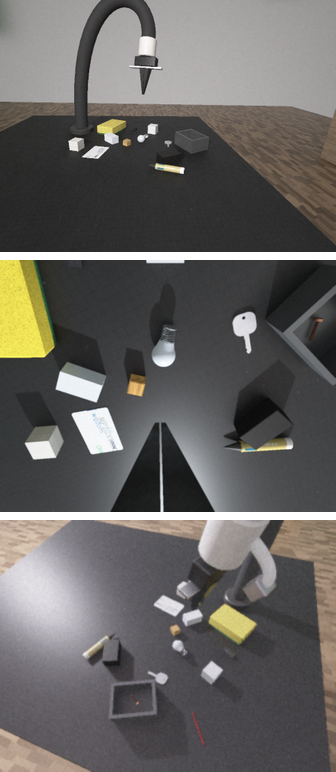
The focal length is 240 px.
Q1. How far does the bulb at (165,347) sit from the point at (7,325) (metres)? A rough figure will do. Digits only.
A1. 0.16

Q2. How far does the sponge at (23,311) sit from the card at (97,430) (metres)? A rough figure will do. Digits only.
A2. 0.19

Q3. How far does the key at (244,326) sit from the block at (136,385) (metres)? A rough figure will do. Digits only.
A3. 0.15

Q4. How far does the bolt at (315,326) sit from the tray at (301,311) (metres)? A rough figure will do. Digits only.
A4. 0.06

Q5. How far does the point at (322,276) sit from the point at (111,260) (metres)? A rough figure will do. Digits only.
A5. 0.22

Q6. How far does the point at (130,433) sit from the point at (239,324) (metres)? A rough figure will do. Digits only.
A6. 0.22

